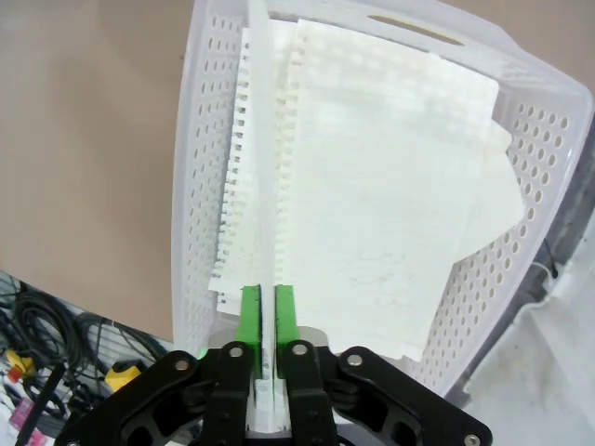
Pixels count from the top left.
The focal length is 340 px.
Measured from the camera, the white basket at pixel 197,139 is 0.170 metres away.
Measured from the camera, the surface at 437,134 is 0.203 metres away.
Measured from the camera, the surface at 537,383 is 0.984 metres away.
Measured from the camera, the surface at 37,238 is 0.291 metres away.
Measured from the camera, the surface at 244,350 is 0.102 metres away.
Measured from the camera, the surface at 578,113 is 0.130 metres away.
